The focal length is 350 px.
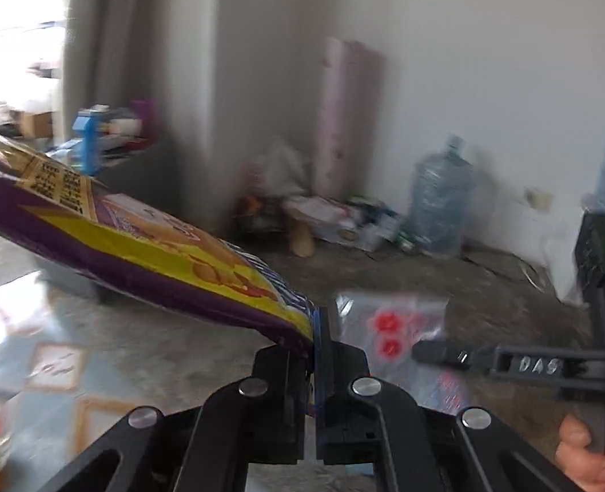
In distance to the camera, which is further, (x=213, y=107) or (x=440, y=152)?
(x=440, y=152)

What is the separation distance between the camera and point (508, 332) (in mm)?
1034

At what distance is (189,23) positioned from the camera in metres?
1.096

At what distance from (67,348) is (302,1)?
1.693m

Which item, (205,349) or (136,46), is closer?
(205,349)

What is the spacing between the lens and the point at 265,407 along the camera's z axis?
0.080 metres

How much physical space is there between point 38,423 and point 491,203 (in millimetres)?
1662

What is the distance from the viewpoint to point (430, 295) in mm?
1189

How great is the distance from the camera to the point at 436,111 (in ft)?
4.499

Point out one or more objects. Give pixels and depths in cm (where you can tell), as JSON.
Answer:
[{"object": "table", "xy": [63, 412], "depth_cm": 25.8}, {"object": "big purple-and-yellow snack bag", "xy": [91, 223]}]

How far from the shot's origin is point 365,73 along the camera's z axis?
4.711 ft

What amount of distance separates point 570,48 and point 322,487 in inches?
68.56

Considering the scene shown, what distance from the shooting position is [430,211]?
132.8 centimetres

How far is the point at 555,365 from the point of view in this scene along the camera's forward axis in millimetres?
128

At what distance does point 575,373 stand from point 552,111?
4.907 feet

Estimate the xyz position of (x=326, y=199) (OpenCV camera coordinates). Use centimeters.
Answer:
(10.4, -20.1, 152.9)

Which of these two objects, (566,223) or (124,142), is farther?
(566,223)

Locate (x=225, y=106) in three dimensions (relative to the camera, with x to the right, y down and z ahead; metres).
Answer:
(-0.306, -0.544, 1.278)
